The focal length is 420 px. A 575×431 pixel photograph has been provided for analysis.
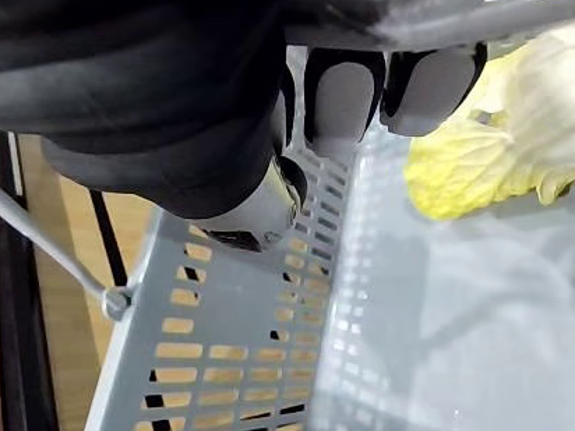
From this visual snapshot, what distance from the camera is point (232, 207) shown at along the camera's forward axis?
9.1cm

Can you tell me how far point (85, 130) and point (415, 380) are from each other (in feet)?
0.94

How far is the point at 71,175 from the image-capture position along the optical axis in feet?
0.23

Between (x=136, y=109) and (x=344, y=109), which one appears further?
(x=344, y=109)

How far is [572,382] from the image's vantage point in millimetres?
248

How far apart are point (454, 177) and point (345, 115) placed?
19.0 centimetres

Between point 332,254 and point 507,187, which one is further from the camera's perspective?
point 332,254

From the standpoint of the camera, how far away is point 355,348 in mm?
323

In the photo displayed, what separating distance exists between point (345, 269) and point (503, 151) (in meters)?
0.15

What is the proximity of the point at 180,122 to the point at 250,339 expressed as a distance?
0.784ft

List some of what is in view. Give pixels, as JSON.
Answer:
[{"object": "pale yellow cabbage", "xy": [565, 115]}]

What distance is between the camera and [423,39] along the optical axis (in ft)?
0.23

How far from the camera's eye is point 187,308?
0.803 ft

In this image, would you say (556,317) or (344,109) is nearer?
(344,109)

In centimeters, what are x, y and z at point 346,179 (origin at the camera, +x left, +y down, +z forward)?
(-4.8, -3.0, 34.8)

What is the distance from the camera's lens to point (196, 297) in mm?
250

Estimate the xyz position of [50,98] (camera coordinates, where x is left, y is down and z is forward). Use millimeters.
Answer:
(32, -16, 55)

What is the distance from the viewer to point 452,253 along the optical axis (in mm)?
300
